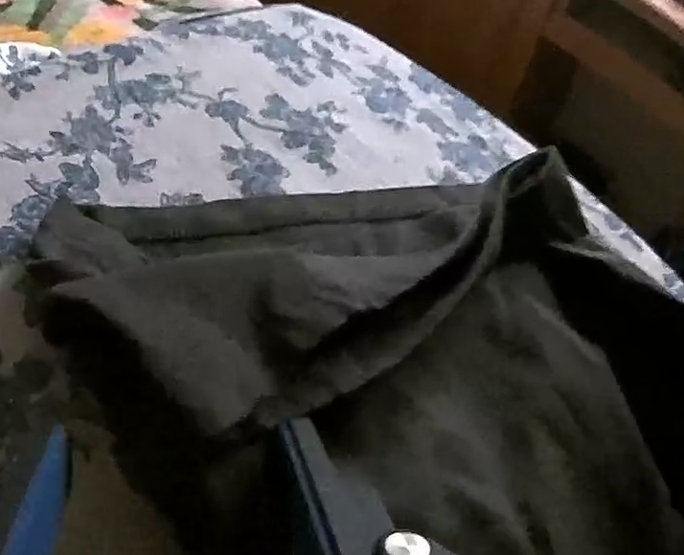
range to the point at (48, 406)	13 cm.
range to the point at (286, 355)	14 cm.
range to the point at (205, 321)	14 cm.
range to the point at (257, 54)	27 cm.
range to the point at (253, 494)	12 cm.
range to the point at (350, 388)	14 cm.
